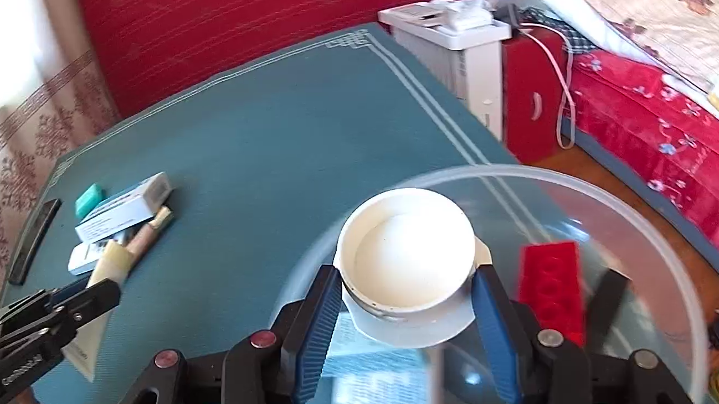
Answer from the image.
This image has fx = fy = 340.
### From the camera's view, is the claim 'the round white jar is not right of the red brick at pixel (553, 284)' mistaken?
no

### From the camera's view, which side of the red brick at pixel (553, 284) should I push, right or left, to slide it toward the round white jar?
right

